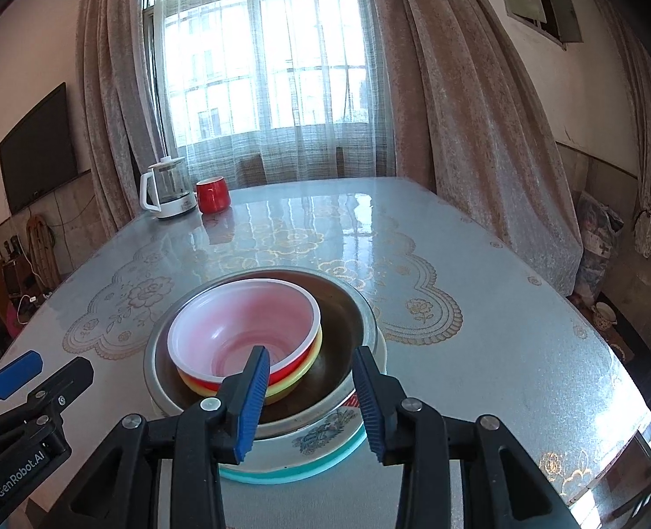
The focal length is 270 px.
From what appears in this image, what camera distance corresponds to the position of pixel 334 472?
0.487 feet

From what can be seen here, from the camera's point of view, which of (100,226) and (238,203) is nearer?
(238,203)

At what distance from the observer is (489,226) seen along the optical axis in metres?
0.883

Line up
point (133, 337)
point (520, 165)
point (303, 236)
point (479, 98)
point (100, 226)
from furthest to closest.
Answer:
point (100, 226), point (520, 165), point (479, 98), point (303, 236), point (133, 337)

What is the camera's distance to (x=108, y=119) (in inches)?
29.56

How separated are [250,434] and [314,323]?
11.1cm

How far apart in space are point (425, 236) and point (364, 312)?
0.326 m

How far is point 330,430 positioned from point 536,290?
359 millimetres

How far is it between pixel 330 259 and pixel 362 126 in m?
0.880

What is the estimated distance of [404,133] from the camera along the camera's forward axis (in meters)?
0.921

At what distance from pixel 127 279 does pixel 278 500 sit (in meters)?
0.453

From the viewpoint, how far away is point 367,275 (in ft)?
1.210

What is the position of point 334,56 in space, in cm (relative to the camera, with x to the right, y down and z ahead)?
(5.0, -88.2, 89.6)

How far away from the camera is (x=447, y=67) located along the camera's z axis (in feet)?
2.321

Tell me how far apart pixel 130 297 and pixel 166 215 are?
0.393 meters

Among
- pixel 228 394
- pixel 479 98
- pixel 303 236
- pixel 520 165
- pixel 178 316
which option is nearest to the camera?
pixel 228 394

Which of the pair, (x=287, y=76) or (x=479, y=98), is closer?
(x=479, y=98)

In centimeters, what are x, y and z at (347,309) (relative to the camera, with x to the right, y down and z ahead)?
(1.7, 3.5, 21.1)

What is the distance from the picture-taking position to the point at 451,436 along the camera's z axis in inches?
2.51

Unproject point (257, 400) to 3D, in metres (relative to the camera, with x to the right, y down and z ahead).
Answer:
(-0.025, 0.050, 0.089)

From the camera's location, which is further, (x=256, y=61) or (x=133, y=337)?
(x=256, y=61)

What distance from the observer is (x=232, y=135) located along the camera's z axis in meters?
1.030

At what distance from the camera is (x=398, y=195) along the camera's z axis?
0.696 metres
